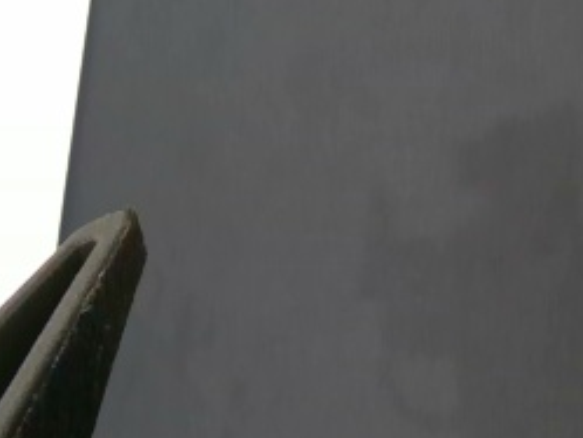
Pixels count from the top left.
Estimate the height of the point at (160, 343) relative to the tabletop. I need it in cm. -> 0.0
